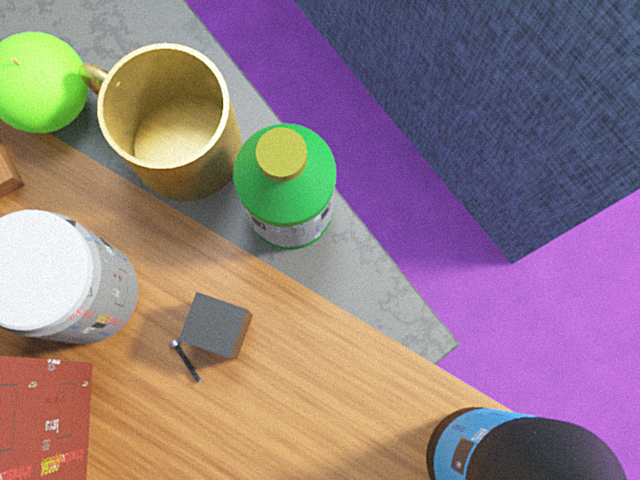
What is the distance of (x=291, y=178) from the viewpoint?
0.455 metres

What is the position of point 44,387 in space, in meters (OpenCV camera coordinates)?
(-0.171, 0.092, 0.471)

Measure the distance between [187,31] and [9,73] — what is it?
148 millimetres

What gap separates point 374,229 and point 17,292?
1.047 m

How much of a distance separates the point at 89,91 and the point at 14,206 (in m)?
0.109

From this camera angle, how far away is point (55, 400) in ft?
1.610

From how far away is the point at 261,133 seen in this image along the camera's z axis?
49.0 cm

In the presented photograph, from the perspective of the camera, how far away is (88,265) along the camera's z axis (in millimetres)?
462

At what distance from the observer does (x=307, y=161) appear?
467 millimetres

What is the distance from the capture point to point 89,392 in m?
0.564

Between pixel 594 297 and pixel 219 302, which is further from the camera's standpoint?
pixel 594 297

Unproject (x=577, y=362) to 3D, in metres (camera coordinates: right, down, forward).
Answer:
(0.480, 0.229, 1.416)

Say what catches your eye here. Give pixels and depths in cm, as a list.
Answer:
- mug [168,119]: 60.4 cm
- bolt [184,358]: 56.7 cm

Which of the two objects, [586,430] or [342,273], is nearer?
[586,430]

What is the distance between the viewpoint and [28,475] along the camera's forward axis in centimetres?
44.5

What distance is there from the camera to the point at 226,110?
0.509m

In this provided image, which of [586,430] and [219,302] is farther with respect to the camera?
[219,302]

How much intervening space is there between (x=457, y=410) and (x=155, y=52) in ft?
1.107
